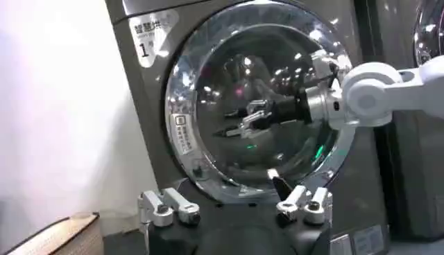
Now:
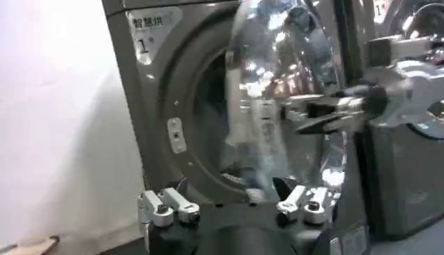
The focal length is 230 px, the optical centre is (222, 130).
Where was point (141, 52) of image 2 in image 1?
[143, 56]
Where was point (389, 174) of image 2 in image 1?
[416, 171]
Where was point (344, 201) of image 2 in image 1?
[359, 198]
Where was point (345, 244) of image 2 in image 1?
[356, 242]
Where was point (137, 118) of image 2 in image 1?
[143, 117]
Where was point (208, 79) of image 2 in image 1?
[207, 77]
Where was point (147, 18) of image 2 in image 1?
[146, 23]
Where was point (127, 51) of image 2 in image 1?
[131, 56]
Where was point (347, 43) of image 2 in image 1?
[368, 27]
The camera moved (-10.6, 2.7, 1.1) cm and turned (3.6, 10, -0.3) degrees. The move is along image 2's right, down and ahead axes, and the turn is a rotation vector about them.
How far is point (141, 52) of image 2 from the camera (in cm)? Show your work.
Match in image 1: (143, 56)
Lens distortion: small
Without the rotation = (143, 56) rotated by (-3.6, -10, 0.3) degrees = (97, 66)
Disparity in x = 97 - 141 = -44 px
Pixels from centre = 97 - 222 = -125 px
Depth = (focal length * move right - pixels from centre * move ahead) / disparity = (230 * (-10.6) - (-125) * 1.1) / (-44) = (-2438 - (-137.5)) / (-44) = -2300.5 / (-44) = 52.3 cm
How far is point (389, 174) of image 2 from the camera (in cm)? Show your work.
Match in image 1: (416, 171)
Lens distortion: small
Without the rotation = (416, 171) rotated by (-3.6, -10, 0.3) degrees = (357, 181)
Disparity in x = 357 - 389 = -32 px
Pixels from centre = 357 - 222 = 135 px
Depth = (focal length * move right - pixels from centre * move ahead) / disparity = (230 * (-10.6) - 135 * 1.1) / (-32) = (-2438 - 148.5) / (-32) = -2586.5 / (-32) = 80.8 cm
